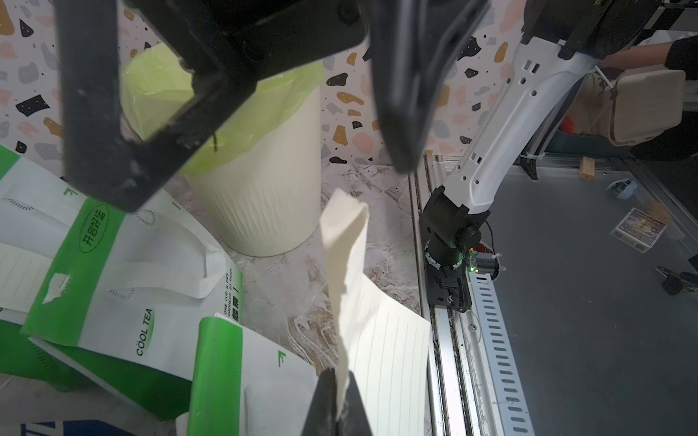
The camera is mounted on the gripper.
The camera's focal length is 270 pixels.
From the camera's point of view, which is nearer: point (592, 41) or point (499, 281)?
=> point (592, 41)
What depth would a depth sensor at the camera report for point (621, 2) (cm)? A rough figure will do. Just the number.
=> 25
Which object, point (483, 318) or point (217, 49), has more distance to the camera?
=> point (483, 318)
